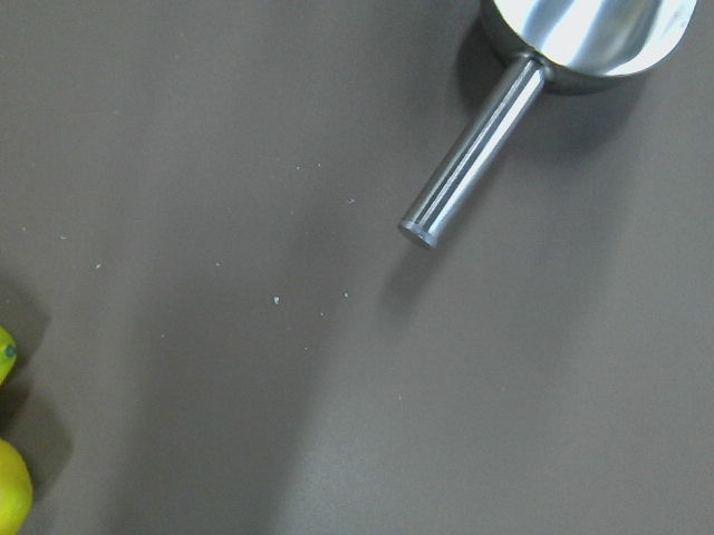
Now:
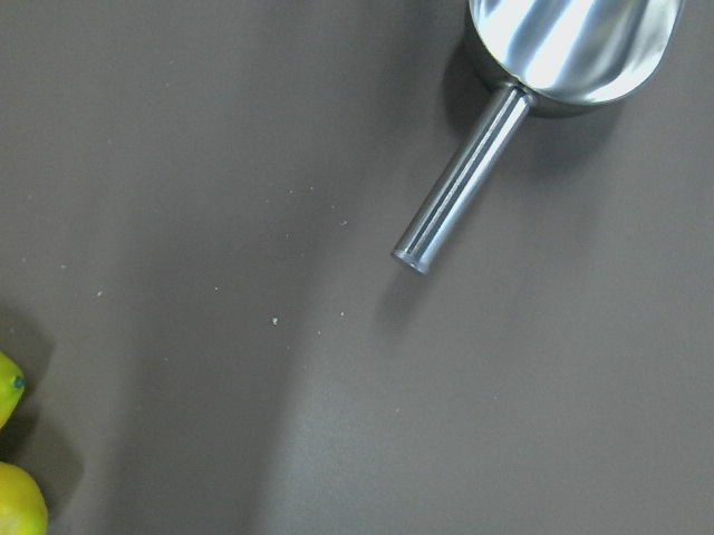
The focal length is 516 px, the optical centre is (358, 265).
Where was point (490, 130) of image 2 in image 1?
[504, 101]
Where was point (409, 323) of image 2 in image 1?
[416, 307]
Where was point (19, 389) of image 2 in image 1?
[10, 358]
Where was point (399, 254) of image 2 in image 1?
[407, 225]
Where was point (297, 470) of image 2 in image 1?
[293, 457]
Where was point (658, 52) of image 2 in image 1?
[680, 29]
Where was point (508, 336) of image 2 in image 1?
[518, 323]
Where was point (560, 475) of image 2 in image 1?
[570, 473]
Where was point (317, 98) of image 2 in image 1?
[328, 73]
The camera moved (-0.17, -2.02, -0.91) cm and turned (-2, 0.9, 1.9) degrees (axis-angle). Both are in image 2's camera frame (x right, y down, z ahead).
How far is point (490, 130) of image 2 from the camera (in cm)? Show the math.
In image 1: (504, 101)
Lens distortion: small
Corrected for the turn = (504, 101) rotated by (2, -0.9, -1.9) degrees = (491, 77)
Shift in y = 77 - 130 = -53 px
Pixels from centre = 77 - 265 = -188 px
Depth = (focal length * move down - pixels from centre * move ahead) / shift = (516 * (-2.02) - (-188) * (-0.91)) / (-53) = (-1042.32 - 171.08) / (-53) = -1213.4 / (-53) = 22.9 cm
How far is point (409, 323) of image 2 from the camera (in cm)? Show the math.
In image 1: (416, 307)
Lens distortion: small
Corrected for the turn = (416, 307) rotated by (2, -0.9, -1.9) degrees = (409, 287)
Shift in y = 287 - 323 = -36 px
Pixels from centre = 287 - 265 = 22 px
Depth = (focal length * move down - pixels from centre * move ahead) / shift = (516 * (-2.02) - 22 * (-0.91)) / (-36) = (-1042.32 - (-20.02)) / (-36) = -1022.3 / (-36) = 28.4 cm
